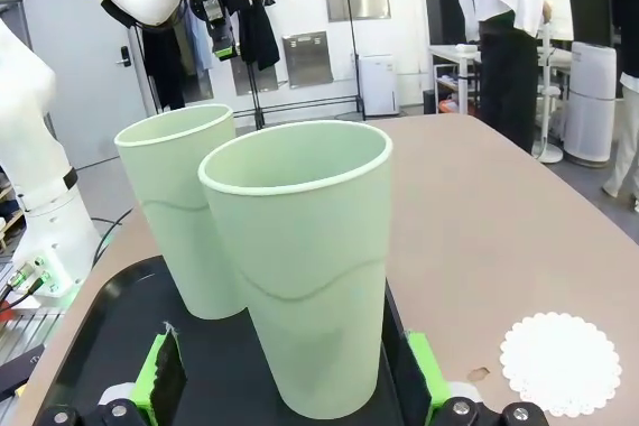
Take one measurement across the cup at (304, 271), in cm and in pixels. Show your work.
True size ≈ 7.2 cm
Edge pixels: (242, 294), (386, 243)
Size in pixels = √((386 − 242)² + (294 − 243)²) = 153 px
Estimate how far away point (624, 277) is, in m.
0.28
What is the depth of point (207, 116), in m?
0.30
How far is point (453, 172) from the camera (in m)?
0.51
